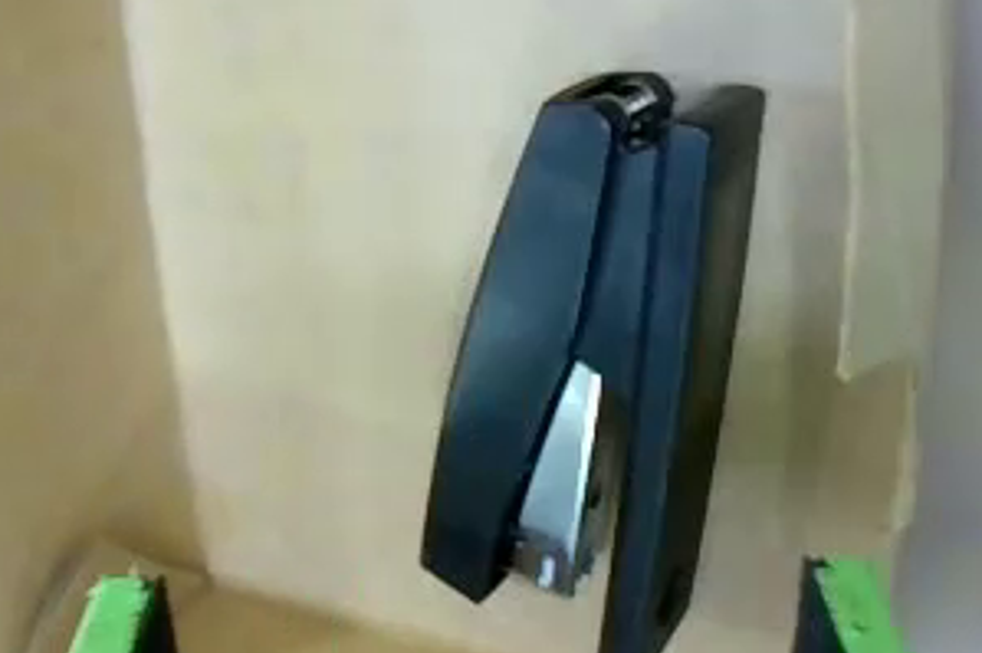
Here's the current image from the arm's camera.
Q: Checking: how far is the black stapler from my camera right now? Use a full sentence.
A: By my estimate, the black stapler is 22.8cm from the camera.
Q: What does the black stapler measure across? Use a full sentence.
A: From the image, the width of the black stapler is estimated at 5.1cm.
